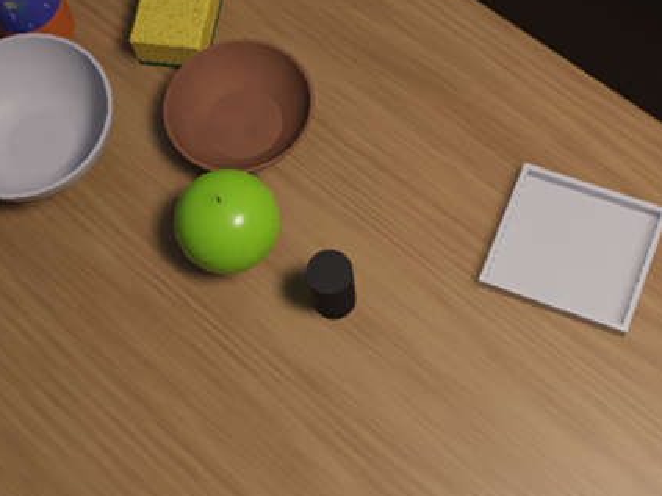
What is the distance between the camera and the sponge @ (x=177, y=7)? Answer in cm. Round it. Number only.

89

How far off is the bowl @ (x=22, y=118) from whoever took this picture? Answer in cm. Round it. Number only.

90

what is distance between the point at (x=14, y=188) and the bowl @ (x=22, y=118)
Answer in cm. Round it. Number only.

7

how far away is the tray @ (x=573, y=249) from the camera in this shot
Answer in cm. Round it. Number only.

83

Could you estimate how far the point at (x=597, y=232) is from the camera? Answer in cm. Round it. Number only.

84

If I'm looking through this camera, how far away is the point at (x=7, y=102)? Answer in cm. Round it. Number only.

90

